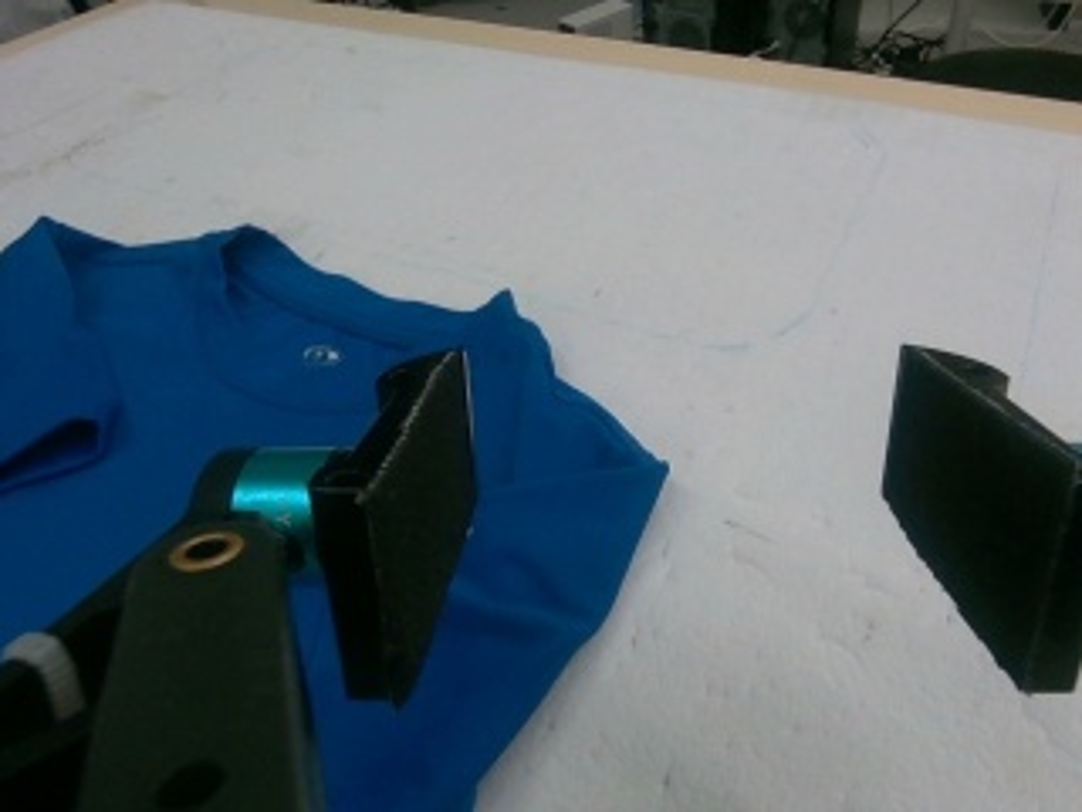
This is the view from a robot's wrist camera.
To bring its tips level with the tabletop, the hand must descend 8.8 centimeters.
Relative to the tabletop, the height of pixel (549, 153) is 0.0 centimeters.
